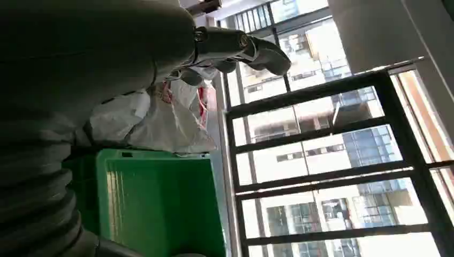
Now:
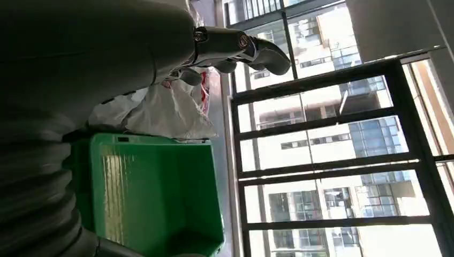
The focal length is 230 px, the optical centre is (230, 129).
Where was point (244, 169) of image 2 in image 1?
[241, 183]
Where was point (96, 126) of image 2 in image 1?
[100, 141]
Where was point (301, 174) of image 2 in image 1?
[298, 186]
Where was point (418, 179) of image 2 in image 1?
[414, 186]
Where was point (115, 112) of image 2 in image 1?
[119, 127]
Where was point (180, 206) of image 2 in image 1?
[181, 222]
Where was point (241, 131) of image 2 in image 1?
[237, 144]
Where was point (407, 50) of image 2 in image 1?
[393, 62]
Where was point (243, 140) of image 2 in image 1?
[239, 154]
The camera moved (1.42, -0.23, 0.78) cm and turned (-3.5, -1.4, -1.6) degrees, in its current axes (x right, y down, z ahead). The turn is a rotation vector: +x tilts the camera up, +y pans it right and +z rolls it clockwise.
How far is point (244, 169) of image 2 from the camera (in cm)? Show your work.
Match in image 1: (241, 183)
Lens distortion: small
Corrected for the turn = (241, 183) rotated by (3.5, 1.4, 1.6) degrees = (245, 169)
Parallax in x = 245 − 244 = 1 px, too small to triangulate
Depth ≈ 359.5 cm
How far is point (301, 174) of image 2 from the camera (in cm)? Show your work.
Match in image 1: (298, 186)
Lens distortion: small
Corrected for the turn = (298, 186) rotated by (3.5, 1.4, 1.6) degrees = (302, 174)
Parallax in x = 302 − 301 = 1 px, too small to triangulate
Depth ≈ 324.8 cm
